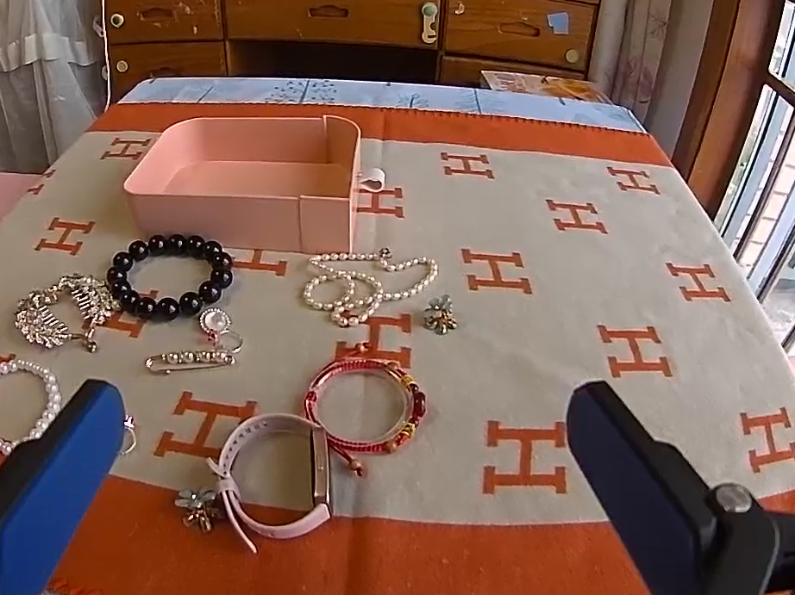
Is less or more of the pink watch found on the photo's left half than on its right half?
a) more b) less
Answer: a
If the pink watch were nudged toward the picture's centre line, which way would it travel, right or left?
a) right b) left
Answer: a
